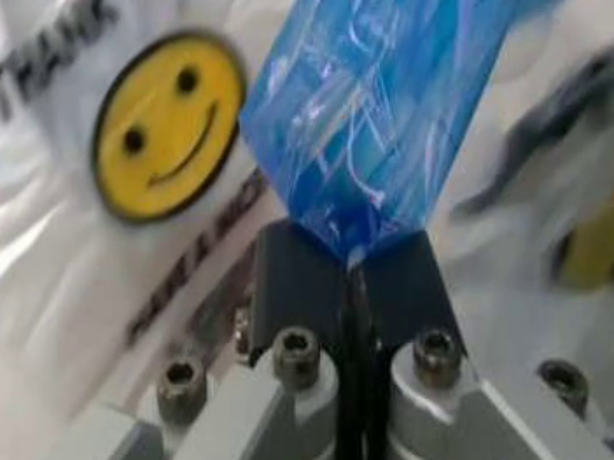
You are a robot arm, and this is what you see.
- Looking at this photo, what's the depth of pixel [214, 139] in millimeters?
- Close to 427 mm.
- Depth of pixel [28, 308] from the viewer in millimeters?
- Roughly 367 mm.
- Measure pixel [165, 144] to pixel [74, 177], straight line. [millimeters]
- About 67 mm apart.
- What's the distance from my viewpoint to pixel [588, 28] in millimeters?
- Close to 626 mm.
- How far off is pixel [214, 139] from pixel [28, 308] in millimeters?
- Approximately 157 mm.
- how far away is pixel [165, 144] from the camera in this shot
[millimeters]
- Close to 409 mm.
